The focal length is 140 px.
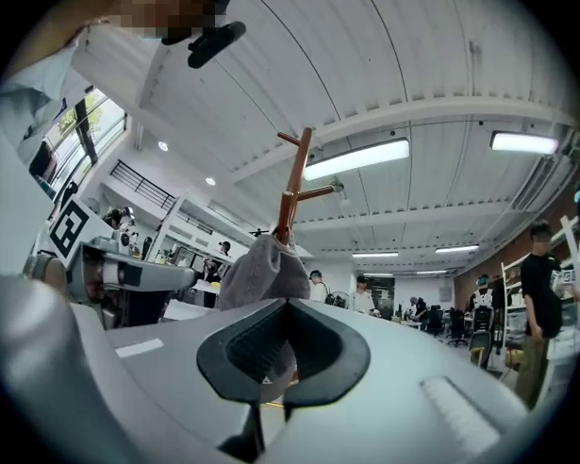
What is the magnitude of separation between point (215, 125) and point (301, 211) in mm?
2317

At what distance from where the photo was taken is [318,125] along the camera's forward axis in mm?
1400

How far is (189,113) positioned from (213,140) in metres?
0.564

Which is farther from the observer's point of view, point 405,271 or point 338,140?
point 405,271

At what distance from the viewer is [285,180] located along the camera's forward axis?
2414 millimetres

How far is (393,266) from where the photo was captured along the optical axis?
480.2 centimetres

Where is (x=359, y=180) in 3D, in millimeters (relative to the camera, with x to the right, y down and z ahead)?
(1078, -790, 2005)

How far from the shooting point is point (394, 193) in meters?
2.023

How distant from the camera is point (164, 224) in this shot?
3.857 feet

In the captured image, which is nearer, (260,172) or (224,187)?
(260,172)

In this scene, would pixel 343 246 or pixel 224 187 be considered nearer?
pixel 224 187

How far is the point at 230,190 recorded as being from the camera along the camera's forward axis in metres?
3.050

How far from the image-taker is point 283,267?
6.93 inches

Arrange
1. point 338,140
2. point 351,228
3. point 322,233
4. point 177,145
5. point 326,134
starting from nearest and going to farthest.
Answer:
point 326,134 < point 338,140 < point 177,145 < point 351,228 < point 322,233

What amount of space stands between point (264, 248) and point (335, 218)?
3.182 metres

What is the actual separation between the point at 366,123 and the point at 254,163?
5.245ft

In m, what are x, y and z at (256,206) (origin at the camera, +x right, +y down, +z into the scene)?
(-0.793, -0.625, 3.337)

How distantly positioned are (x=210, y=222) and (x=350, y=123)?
2094mm

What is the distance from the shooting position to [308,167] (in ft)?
5.146

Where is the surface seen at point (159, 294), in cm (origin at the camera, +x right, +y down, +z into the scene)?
(-15.2, 7.4, 12.3)

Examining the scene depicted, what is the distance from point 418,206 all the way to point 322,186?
183.7 cm

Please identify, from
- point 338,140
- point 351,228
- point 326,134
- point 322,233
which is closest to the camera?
point 326,134

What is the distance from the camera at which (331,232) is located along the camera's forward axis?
12.448 feet
